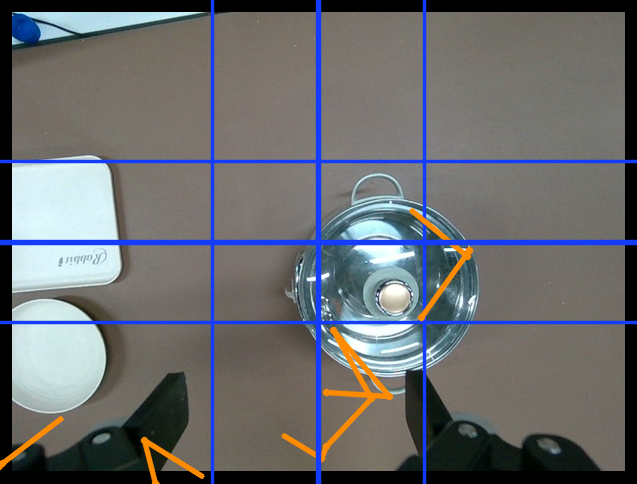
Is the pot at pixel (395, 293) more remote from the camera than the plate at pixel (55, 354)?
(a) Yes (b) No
b
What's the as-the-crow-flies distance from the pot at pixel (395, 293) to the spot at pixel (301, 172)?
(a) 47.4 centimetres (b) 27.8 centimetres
b
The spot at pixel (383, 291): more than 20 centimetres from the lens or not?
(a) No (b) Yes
b
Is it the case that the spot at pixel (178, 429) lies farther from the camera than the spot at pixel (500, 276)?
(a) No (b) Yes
a
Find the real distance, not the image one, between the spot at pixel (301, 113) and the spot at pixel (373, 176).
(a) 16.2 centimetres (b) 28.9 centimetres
a
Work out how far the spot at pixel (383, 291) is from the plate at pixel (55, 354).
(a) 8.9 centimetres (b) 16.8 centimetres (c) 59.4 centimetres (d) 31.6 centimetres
c
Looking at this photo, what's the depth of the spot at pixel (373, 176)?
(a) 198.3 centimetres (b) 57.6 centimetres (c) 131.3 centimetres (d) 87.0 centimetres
b
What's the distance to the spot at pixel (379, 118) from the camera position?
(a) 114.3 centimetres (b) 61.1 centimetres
b
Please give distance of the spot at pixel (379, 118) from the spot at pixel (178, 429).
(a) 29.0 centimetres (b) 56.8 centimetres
b
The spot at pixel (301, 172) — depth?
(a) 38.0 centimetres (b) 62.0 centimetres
b
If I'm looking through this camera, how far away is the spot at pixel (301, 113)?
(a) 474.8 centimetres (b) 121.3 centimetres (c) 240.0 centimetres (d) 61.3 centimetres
d
